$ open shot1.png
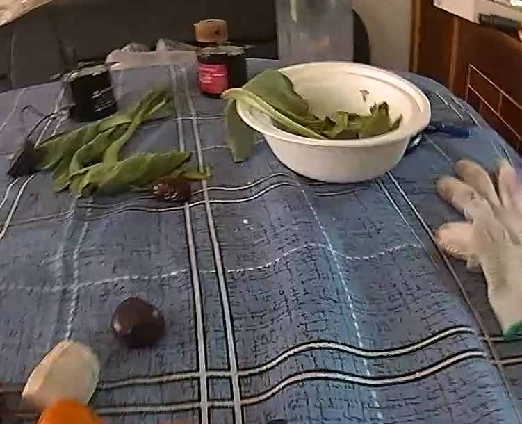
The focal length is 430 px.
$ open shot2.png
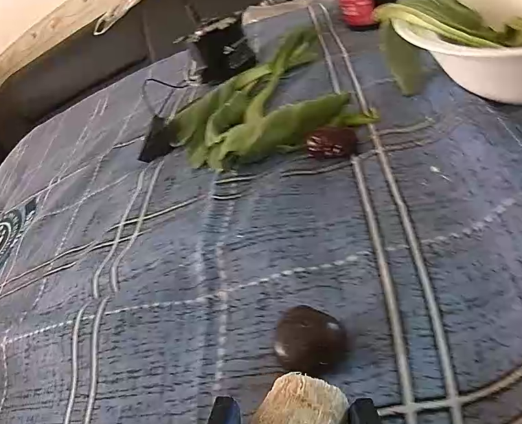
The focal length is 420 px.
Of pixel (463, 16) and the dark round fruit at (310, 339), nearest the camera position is the dark round fruit at (310, 339).
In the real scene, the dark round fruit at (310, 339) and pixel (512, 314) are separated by 2.8 inches, point to point.
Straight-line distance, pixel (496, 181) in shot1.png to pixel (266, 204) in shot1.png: 7.8 inches.
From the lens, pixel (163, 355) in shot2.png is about 6.8 inches away.
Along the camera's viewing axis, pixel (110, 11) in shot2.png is 47.9 inches out.
